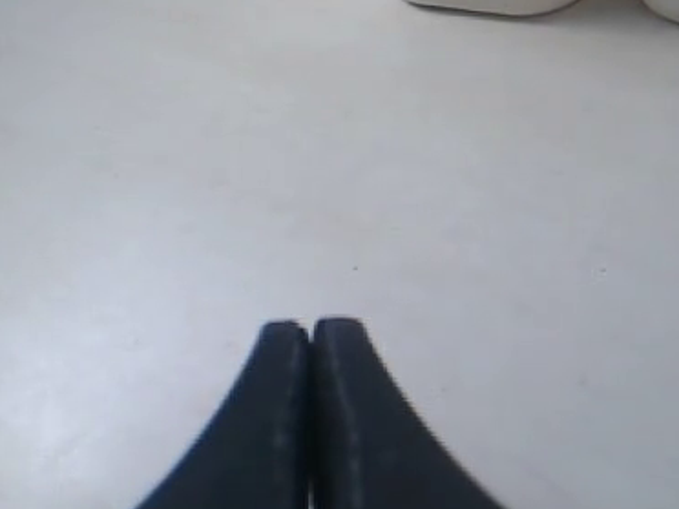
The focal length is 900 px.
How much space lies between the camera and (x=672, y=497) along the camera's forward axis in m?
0.368

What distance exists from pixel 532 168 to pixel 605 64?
0.098m

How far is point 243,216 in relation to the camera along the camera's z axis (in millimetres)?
540

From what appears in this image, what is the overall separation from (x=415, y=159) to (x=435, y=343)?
135mm

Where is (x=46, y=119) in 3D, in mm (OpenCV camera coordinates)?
(-222, -102, 669)

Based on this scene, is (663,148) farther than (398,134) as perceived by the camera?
No

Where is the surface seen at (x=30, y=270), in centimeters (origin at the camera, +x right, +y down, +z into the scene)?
(-19.1, 1.0, 55.5)

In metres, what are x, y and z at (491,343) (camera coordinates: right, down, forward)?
(0.072, 0.041, 0.435)

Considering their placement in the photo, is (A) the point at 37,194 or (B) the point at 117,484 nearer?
(B) the point at 117,484

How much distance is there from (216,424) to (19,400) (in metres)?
0.429

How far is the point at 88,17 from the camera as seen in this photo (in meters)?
0.767

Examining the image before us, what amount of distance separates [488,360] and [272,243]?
149 millimetres

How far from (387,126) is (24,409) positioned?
0.871ft

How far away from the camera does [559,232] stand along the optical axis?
0.470 metres

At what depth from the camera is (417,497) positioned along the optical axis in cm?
7.8

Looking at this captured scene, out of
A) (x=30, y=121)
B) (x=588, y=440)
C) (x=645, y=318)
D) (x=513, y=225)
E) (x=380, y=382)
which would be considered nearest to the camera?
(x=380, y=382)

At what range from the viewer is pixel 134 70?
68.6 centimetres

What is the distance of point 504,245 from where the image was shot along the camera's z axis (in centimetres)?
47.4

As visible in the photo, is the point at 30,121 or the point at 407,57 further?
the point at 30,121

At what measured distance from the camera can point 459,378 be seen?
0.427m

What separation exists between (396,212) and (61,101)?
0.316m

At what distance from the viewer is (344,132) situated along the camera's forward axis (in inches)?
22.39

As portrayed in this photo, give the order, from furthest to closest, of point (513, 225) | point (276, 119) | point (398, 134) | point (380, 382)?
point (276, 119) → point (398, 134) → point (513, 225) → point (380, 382)
